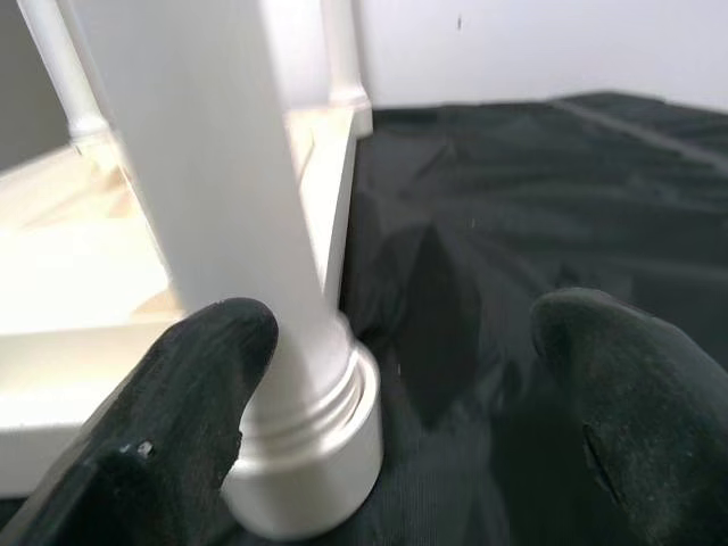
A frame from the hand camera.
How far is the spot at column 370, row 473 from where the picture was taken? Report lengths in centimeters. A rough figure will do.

Approximately 15 centimeters.

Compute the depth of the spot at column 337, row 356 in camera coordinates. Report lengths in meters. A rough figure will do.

The spot at column 337, row 356 sits about 0.13 meters away.

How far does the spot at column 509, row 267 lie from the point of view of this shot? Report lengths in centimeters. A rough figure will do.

Roughly 27 centimeters.

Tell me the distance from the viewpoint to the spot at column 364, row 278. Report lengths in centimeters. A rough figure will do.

That's 27 centimeters.

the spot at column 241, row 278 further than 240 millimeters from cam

Nope

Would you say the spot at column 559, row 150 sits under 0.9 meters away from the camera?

Yep

